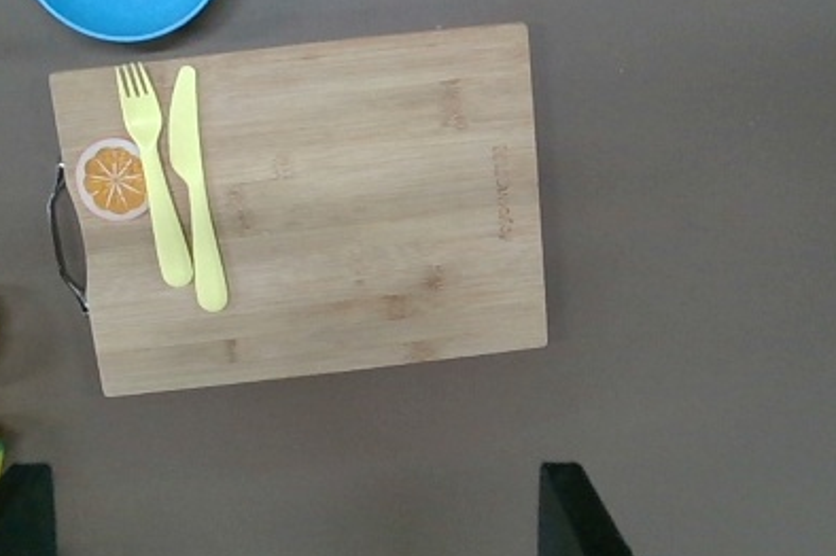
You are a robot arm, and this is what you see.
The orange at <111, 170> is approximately 5 cm in width.
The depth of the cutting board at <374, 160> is 57 cm.
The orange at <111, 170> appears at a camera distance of 56 cm.
